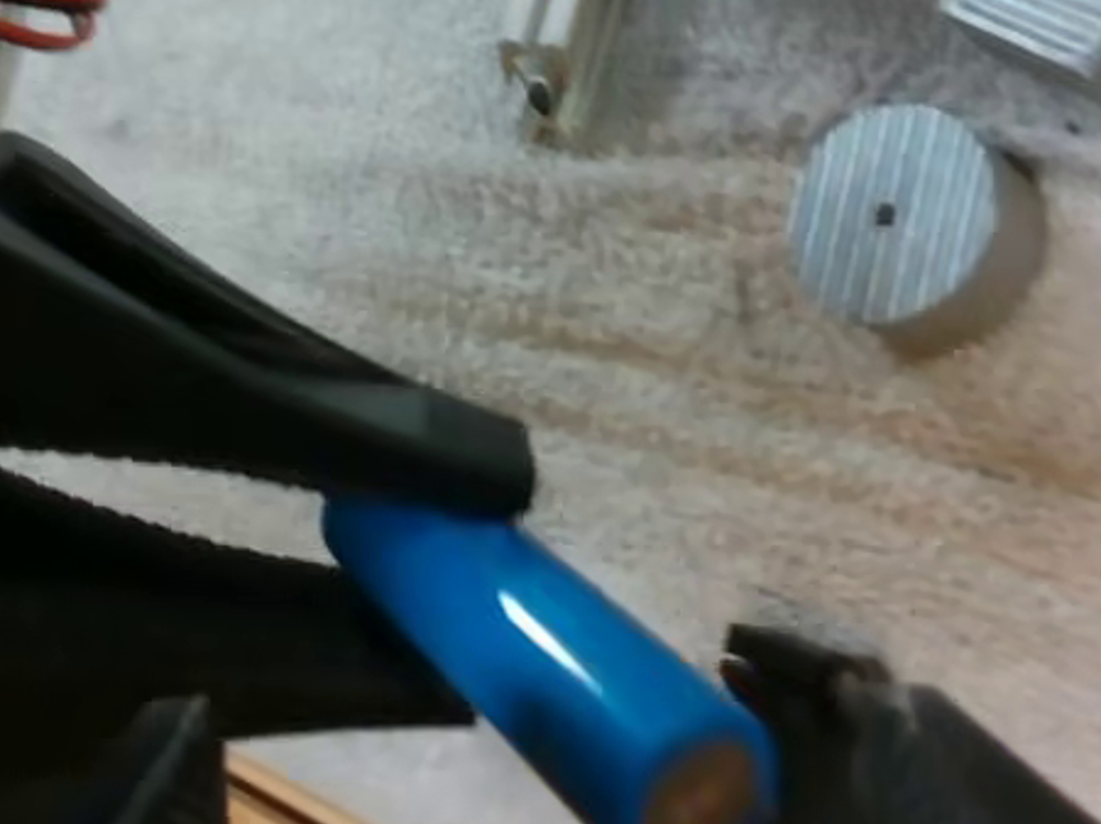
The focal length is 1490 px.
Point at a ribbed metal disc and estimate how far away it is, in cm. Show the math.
Pixel: (916, 228)
Endpoints: (807, 171), (1027, 285)
Apparent size = √((1027 − 807)² + (285 − 171)²) = 248 px
Actual size ≈ 5.4 cm
Depth = focal length × actual size ÷ apparent size = 1490 × 5.4 ÷ 248 = 32.4 cm
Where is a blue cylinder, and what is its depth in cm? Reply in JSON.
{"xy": [654, 754], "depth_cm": 13.5}
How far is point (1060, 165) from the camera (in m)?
0.33
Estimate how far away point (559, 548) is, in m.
0.40
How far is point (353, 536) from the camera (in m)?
0.17
